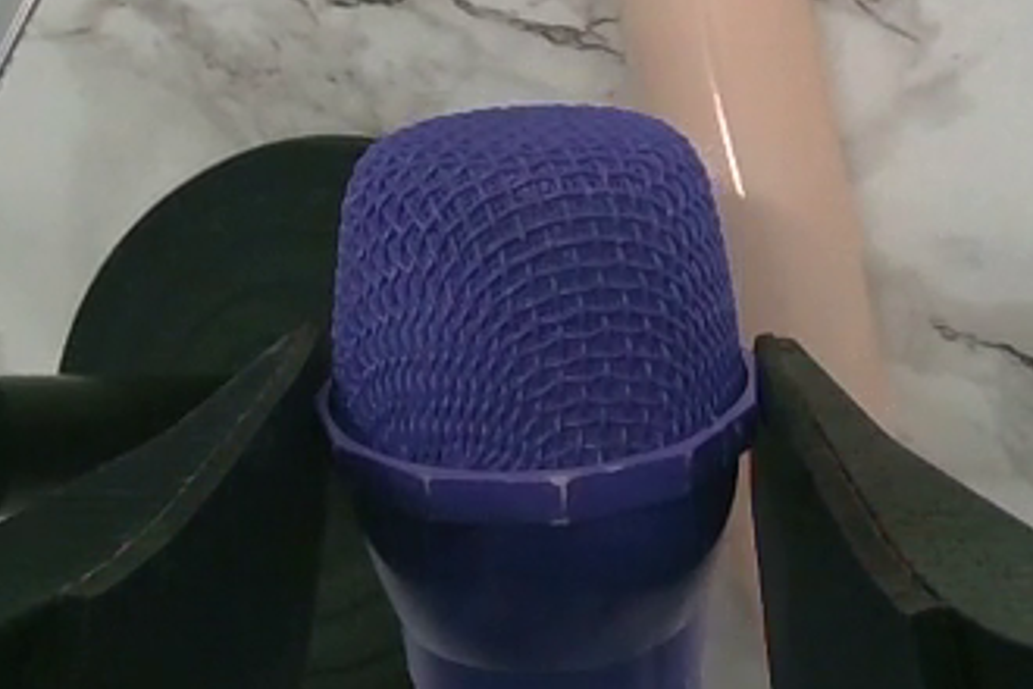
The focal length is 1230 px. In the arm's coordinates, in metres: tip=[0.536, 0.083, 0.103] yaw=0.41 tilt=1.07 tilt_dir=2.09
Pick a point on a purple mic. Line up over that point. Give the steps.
Purple mic: pixel (543, 383)
Spot straight below the gripper: (543, 365)
Gap right in the image ≈ 0.006 m
Gap up in the image ≈ -0.004 m
Image right, in the arm's axes = (cos(yaw), sin(yaw)) = (cos(0.41), sin(0.41)) = (0.917, 0.399)
Image up, in the arm's axes = (-sin(yaw), cos(yaw)) = (-0.399, 0.917)
Move = gap right × image right + gap up × image up = 0.006 × (0.917, 0.399) + (-0.004) × (-0.399, 0.917) = (0.007, -0.001) m
Target = tip + move = (0.536, 0.083) + (0.007, -0.001) = (0.543, 0.082) m
Length of the move = √(0.007² + (-0.001)²) = 0.007 m
Lined up already (within 0.02 m)? 0.007 < 0.02, so yes
